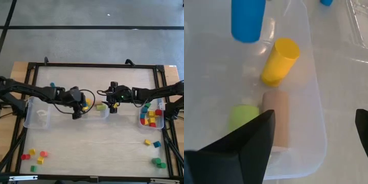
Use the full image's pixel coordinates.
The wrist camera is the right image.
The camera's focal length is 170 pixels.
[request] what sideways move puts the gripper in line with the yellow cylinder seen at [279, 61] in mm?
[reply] 31 millimeters left
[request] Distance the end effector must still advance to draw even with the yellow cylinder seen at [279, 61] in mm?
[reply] 84 millimeters
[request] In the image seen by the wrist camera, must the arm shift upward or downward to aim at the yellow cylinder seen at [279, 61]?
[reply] up
